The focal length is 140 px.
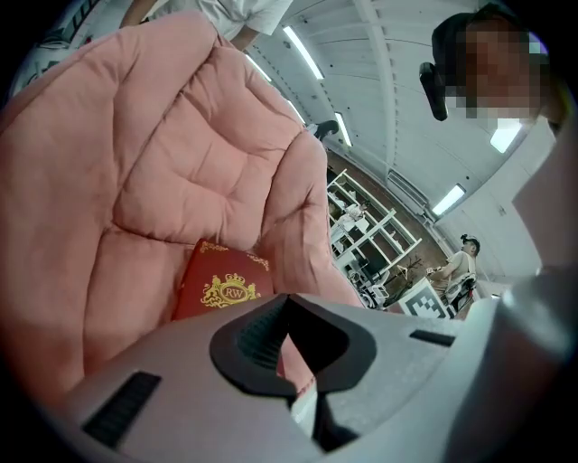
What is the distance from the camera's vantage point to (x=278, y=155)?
41.3 cm

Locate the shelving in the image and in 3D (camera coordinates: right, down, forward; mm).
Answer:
(390, 219), at (2874, -279, 3289)

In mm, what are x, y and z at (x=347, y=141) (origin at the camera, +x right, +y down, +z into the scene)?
(1761, -2609, 3454)

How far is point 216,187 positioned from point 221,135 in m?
0.14

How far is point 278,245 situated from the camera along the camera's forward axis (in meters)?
0.37

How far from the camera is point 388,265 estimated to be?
2916mm

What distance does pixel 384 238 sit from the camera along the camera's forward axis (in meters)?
3.35

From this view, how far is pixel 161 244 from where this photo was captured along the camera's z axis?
0.690 ft

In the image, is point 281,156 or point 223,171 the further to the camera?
point 281,156

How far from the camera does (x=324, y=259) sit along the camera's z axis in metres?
0.33

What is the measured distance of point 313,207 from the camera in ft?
1.35

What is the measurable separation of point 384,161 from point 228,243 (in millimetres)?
4412

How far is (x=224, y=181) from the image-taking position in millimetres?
318

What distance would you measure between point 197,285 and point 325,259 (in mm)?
284

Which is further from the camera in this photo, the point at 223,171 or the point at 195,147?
the point at 223,171

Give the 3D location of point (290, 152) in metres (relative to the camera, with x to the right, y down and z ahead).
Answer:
(0.008, -0.266, 0.435)

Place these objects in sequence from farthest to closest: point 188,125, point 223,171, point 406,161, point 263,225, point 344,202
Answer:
point 344,202, point 406,161, point 263,225, point 223,171, point 188,125

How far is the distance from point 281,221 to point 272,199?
74 millimetres
